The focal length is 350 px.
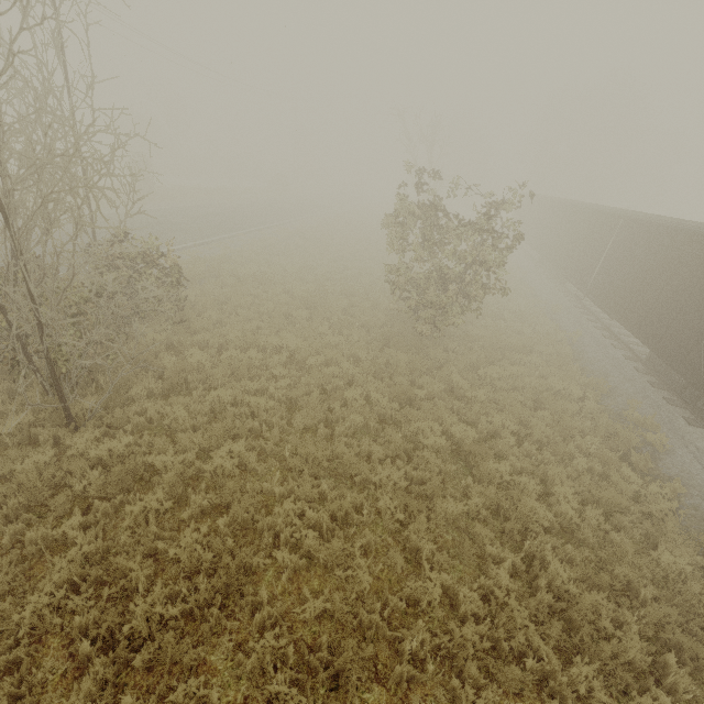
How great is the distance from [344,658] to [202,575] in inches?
79.8

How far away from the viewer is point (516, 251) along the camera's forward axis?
3356 cm

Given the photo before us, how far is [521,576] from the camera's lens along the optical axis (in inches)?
233

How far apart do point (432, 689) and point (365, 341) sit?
8.89m

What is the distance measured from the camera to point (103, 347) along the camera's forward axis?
29.3ft

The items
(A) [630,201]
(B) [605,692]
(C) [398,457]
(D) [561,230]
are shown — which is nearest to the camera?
(B) [605,692]

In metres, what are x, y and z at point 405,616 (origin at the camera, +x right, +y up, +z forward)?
(0.78, -3.85, 5.12)

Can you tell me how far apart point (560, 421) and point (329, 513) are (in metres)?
6.81

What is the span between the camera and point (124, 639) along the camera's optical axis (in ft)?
14.4

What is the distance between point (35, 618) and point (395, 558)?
4651 millimetres

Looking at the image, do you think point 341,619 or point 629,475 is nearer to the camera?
point 341,619

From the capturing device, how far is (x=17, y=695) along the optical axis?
375 centimetres

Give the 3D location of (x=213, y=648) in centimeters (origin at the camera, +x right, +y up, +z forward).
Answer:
(-173, -372, 442)

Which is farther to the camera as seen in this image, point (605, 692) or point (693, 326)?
point (693, 326)

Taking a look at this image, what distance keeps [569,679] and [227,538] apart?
5.02m

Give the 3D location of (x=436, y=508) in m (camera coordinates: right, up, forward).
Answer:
(1.56, -2.91, 6.54)

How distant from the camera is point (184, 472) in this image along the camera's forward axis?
253 inches

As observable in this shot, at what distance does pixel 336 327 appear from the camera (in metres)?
12.9

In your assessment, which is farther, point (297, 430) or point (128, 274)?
point (128, 274)

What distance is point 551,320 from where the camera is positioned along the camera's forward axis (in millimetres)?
17375

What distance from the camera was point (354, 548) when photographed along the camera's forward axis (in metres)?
5.46

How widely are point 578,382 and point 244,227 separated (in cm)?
2160

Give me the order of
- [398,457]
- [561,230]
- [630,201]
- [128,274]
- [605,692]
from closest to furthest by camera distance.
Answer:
1. [605,692]
2. [398,457]
3. [128,274]
4. [561,230]
5. [630,201]
